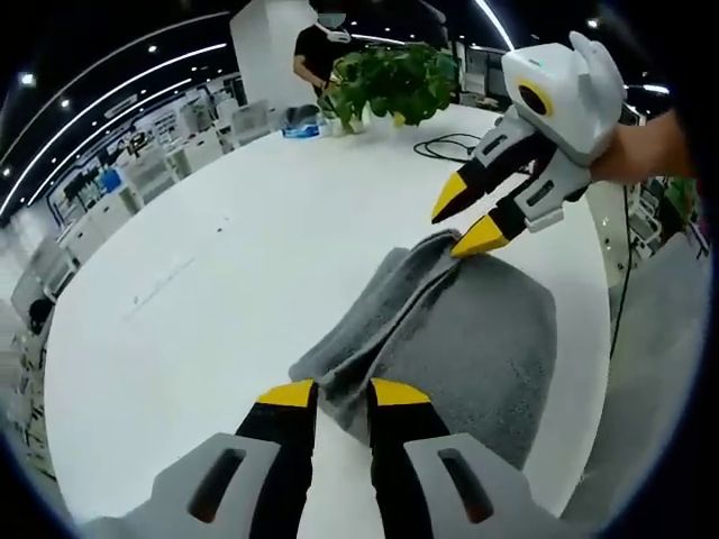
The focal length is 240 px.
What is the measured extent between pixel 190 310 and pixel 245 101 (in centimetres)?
408.5

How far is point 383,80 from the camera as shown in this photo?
1.465 ft

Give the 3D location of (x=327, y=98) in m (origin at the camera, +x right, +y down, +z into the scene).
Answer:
(-0.077, -0.526, 0.569)

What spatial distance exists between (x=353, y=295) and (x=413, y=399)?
6.44 inches

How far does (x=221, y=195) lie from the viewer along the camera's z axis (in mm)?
488

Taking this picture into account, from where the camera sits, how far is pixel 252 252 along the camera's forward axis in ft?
1.048

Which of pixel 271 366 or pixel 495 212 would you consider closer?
pixel 495 212

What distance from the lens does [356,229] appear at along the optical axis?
324 millimetres

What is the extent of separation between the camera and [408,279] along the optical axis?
20.2 centimetres

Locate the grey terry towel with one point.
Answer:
(472, 337)

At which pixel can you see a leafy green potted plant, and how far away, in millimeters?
(393, 81), 443 millimeters

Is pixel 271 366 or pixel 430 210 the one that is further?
pixel 430 210

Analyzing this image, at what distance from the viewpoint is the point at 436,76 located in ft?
1.437

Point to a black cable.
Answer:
(449,144)

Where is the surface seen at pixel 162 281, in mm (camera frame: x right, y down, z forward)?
(-319, 12, 305)

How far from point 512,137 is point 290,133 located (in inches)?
32.56

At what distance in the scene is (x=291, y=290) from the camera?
0.262 meters

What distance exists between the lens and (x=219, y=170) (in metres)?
0.663

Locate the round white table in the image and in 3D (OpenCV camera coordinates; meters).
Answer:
(225, 281), at (-0.170, 0.009, 0.286)

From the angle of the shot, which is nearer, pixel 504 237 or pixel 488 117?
pixel 504 237

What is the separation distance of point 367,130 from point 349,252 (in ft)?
2.036
